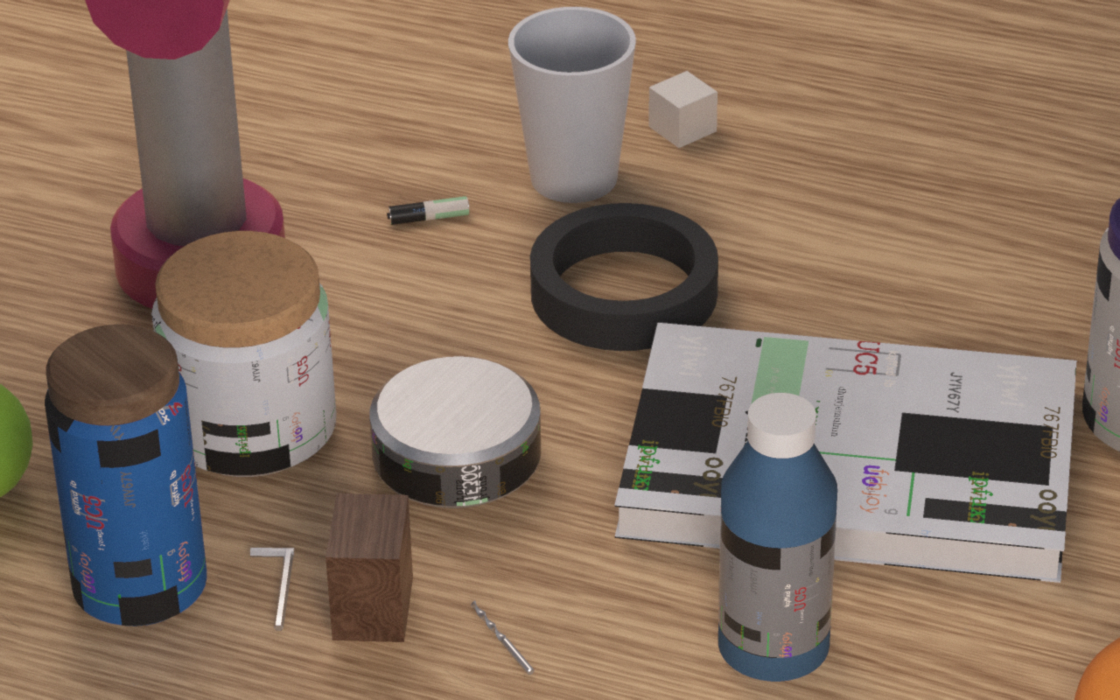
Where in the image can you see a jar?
[125,474]

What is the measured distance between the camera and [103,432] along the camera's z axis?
142.6 centimetres

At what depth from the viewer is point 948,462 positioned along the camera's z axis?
1.56 m

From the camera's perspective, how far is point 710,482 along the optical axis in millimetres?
1547

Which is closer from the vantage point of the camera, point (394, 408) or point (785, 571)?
point (785, 571)

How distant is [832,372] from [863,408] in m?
0.03

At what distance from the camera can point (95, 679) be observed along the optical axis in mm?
1475

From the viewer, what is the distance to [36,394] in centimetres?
164.3

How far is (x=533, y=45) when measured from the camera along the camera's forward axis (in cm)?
176.0

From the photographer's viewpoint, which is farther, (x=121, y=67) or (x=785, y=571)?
(x=121, y=67)

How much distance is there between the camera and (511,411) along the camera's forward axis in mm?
1571

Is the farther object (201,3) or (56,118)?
(56,118)

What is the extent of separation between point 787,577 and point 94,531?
1.049ft

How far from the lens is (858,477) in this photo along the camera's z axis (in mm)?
1549

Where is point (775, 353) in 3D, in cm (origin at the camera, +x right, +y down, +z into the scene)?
(11.1, 0.2, 162.7)

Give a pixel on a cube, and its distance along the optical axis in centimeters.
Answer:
(682,108), 179.7 centimeters

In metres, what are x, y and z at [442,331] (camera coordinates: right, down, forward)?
(-0.062, -0.010, 1.680)

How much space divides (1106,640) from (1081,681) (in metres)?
0.09

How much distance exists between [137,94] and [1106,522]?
53.8 centimetres
